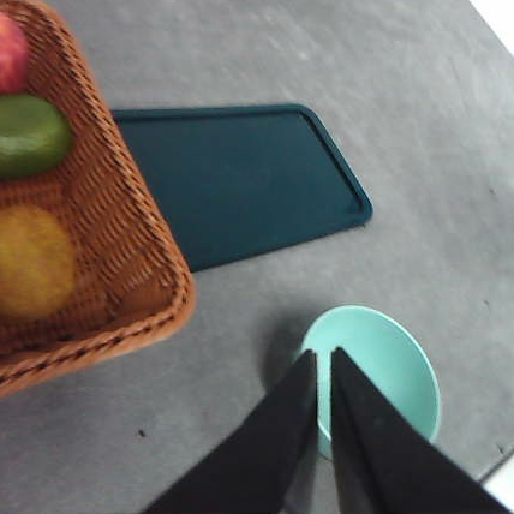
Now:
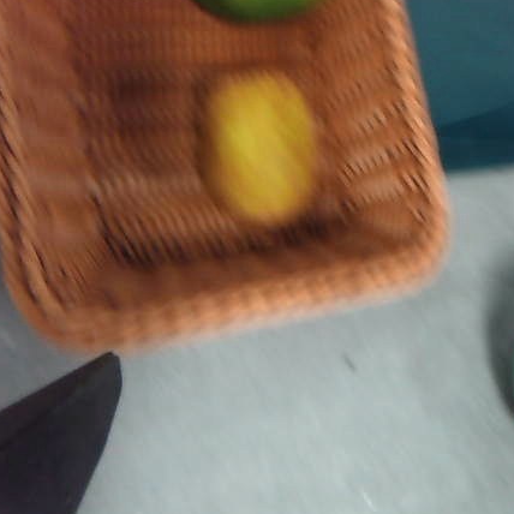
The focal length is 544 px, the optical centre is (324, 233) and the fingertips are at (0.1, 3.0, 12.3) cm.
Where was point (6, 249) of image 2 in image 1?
out of view
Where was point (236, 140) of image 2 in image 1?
out of view
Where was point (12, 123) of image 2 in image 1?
out of view
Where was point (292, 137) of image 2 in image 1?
[47, 246]
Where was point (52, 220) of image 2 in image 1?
out of view
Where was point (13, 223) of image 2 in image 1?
out of view
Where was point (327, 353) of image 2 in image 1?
[118, 430]
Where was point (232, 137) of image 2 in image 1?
out of view
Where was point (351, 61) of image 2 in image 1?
[94, 193]
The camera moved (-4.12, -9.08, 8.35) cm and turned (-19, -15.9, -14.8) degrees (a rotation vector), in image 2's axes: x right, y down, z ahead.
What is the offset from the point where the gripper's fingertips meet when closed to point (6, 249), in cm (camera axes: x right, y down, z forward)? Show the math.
In image 1: out of view, so can't triangulate
Estimated depth ≈ 20.7 cm
Right of the camera = (x − centre x) × depth / focal length = (6 − 324) × 20.7 / 544 = -12.1 cm
Down from the camera = (y − centre y) × depth / focal length = (249 − 233) × 20.7 / 544 = 0.6 cm
Offset = (right, down, depth) − fingertips = (-12.1, 0.6, 20.7) − (0.1, 3.0, 12.3) = (-12.2, -2.4, 8.4) cm
Between the fingers? no
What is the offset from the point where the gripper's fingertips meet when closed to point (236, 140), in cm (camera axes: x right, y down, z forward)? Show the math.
In image 1: out of view, so can't triangulate
Estimated depth ≈ 24.7 cm
Right of the camera = (x − centre x) × depth / focal length = (236 − 324) × 24.7 / 544 = -4.0 cm
Down from the camera = (y − centre y) × depth / focal length = (140 − 233) × 24.7 / 544 = -4.2 cm
Offset = (right, down, depth) − fingertips = (-4.0, -4.2, 24.7) − (0.1, 3.0, 12.3) = (-4.1, -7.2, 12.4) cm
Between the fingers? no
